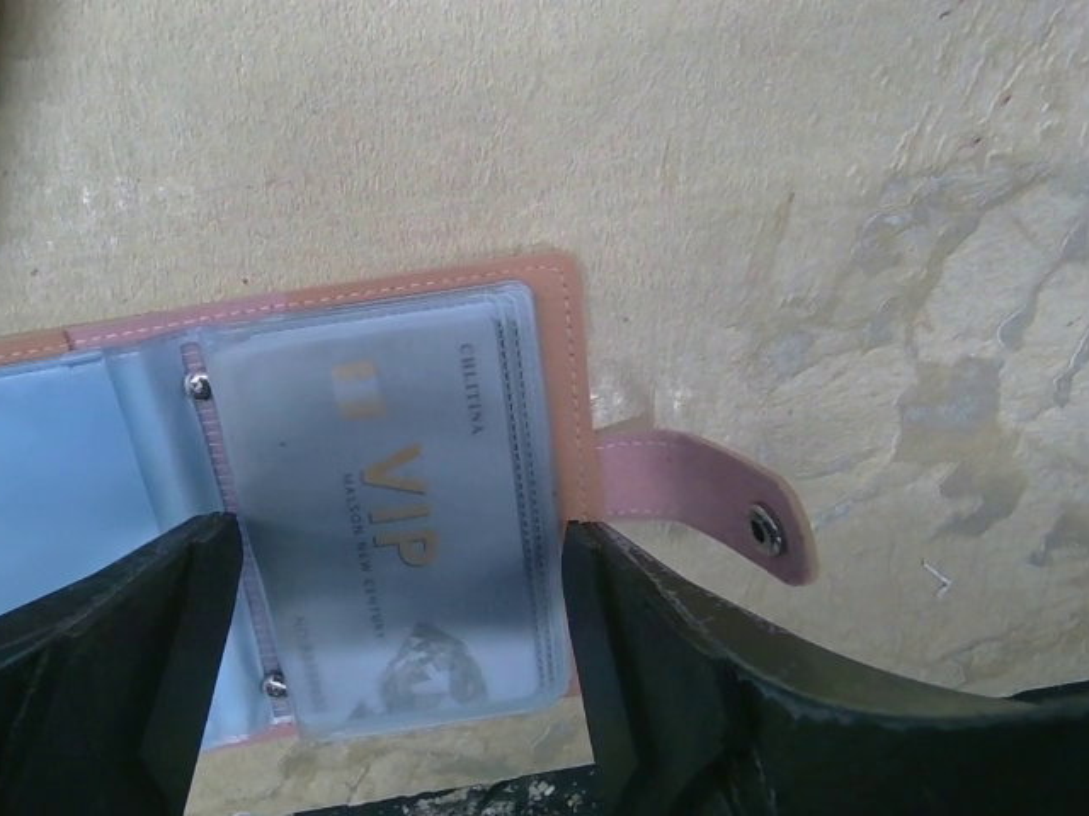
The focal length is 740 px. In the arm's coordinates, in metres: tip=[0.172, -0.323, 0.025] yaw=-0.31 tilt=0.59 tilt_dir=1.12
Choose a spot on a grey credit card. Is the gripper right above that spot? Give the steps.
Grey credit card: pixel (380, 403)
Spot straight below the gripper: (400, 532)
Gap right in the image ~ -0.003 m
Gap up in the image ~ 0.027 m
Image right, in the arm's axes = (cos(yaw), sin(yaw)) = (cos(-0.31), sin(-0.31)) = (0.952, -0.305)
Image up, in the arm's axes = (-sin(yaw), cos(yaw)) = (0.305, 0.952)
Move = gap right * image right + gap up * image up = -0.003 * (0.952, -0.305) + 0.027 * (0.305, 0.952) = (0.005, 0.027) m
Target = tip + move = (0.172, -0.323) + (0.005, 0.027) = (0.177, -0.296) m
Length of the move = sqrt(0.005**2 + 0.027**2) = 0.027 m
Lined up (within 0.02 m)? 0.027 >= 0.02, so no
